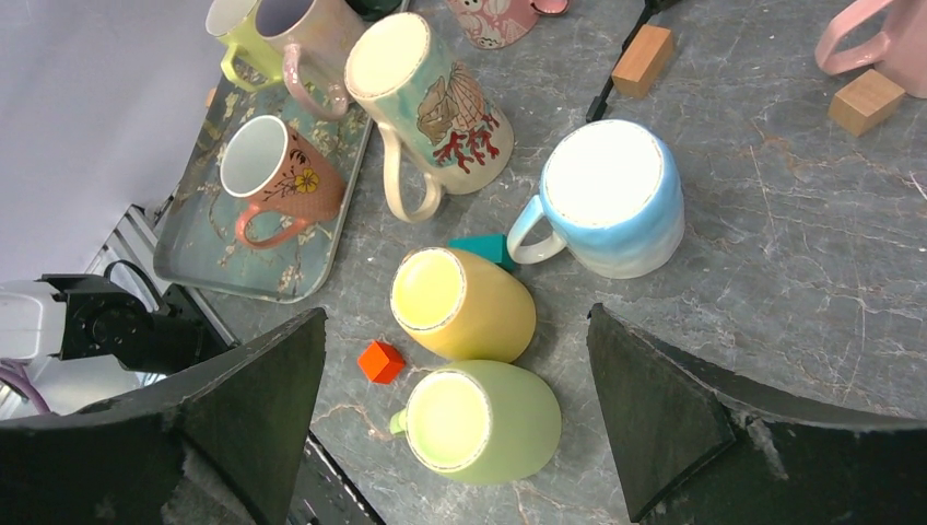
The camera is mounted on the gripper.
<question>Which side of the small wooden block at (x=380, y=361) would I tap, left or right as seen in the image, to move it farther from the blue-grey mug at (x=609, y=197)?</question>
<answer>right</answer>
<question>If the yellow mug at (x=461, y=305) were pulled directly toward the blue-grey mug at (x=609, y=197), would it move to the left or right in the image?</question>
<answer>right</answer>
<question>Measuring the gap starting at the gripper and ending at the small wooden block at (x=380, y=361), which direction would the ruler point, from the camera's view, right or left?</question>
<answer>left</answer>
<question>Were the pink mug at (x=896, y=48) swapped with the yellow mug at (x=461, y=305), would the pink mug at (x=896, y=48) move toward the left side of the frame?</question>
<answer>yes</answer>
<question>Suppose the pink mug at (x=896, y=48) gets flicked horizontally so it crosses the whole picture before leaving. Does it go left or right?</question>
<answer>left</answer>
